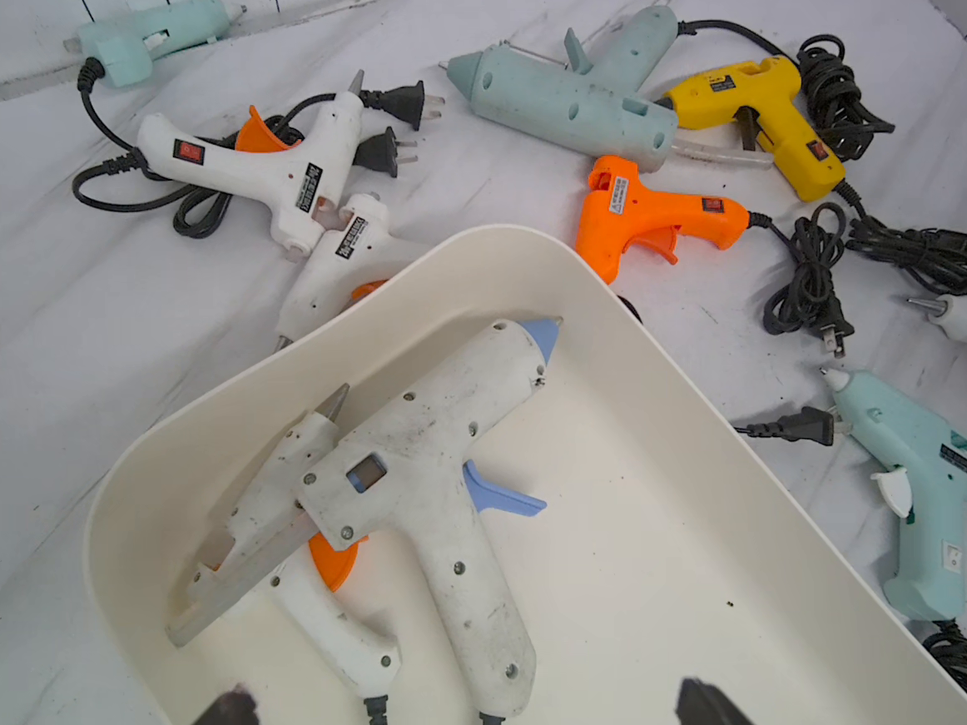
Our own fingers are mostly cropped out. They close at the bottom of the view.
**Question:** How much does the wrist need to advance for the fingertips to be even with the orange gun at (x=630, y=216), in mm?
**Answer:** 302 mm

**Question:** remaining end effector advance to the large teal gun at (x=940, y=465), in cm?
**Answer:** 20.6 cm

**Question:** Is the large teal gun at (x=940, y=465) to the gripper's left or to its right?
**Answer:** right

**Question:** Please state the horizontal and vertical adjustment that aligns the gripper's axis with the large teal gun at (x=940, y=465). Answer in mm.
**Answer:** 281 mm to the right; 92 mm down

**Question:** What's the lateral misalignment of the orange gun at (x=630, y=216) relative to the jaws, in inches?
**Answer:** 4.5 in to the right

